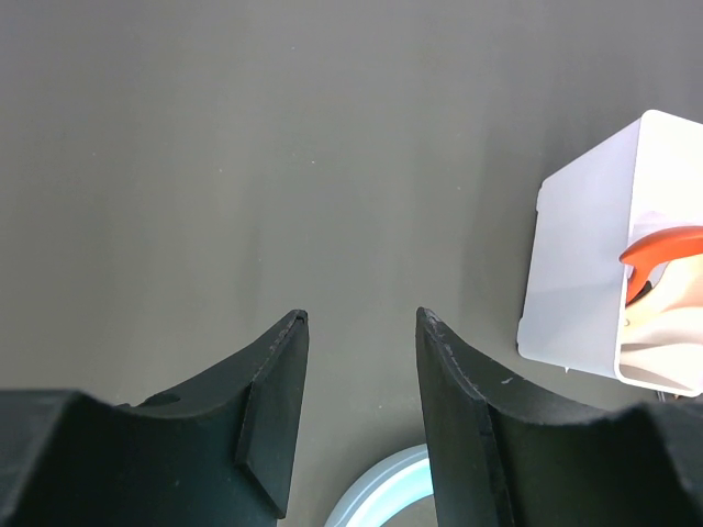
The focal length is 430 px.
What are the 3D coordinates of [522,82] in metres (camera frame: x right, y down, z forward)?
(0.134, -0.147, 0.346)

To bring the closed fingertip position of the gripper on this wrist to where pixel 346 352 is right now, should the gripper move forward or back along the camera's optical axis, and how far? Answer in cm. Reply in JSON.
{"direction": "forward", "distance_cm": 14.9}

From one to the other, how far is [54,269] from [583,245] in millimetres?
335

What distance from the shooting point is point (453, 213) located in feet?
1.060

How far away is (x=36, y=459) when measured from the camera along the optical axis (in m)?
0.032

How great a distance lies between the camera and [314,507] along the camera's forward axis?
0.282m

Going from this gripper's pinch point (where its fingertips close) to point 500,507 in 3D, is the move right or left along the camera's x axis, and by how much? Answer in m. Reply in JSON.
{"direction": "right", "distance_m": 0.021}

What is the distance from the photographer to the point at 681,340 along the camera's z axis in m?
0.223

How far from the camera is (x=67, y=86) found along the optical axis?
0.965 feet

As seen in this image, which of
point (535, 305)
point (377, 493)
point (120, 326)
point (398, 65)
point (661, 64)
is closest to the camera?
point (377, 493)

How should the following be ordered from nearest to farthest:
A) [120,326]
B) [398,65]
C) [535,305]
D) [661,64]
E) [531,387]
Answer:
[531,387], [120,326], [535,305], [398,65], [661,64]

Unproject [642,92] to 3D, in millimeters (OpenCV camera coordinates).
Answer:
(243, -146, 362)

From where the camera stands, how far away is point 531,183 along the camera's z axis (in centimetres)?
33.6

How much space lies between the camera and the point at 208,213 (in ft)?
0.975

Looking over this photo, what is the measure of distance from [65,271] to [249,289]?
120mm

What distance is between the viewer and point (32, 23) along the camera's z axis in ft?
0.972

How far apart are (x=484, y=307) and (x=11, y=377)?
31.8cm

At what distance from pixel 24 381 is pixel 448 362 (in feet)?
0.956

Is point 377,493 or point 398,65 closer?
point 377,493

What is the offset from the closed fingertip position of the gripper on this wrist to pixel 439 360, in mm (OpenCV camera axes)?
(19, 4, -48)

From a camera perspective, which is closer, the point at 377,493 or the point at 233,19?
the point at 377,493

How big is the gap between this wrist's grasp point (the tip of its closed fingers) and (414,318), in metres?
0.165

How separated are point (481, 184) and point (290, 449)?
0.872 feet

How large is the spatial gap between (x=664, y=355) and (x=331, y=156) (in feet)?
0.785

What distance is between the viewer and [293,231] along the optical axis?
0.998 feet

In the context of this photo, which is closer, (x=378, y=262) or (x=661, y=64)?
(x=378, y=262)

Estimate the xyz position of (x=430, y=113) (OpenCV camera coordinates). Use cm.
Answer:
(5.6, -11.6, 33.1)
